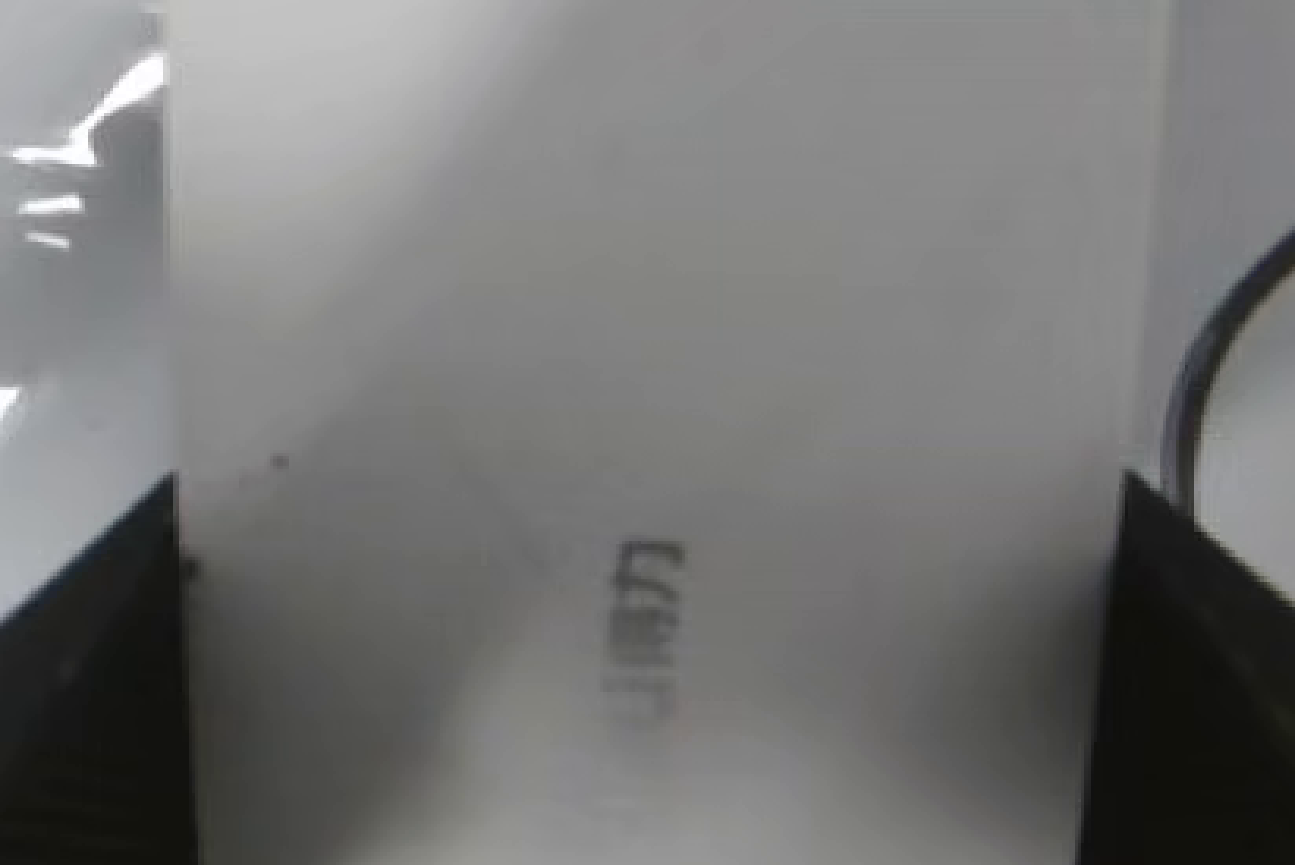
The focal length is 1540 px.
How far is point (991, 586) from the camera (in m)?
0.10
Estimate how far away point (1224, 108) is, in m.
0.14
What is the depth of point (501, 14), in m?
0.10
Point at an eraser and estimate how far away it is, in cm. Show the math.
Position in the image: (674, 228)
Opposite edges: (177, 331), (1139, 331)
Apparent size = 1139 − 177 = 962 px
Physical size ≈ 6.3 cm
Depth = focal length × physical size / apparent size = 1540 × 6.3 / 962 = 10.1 cm
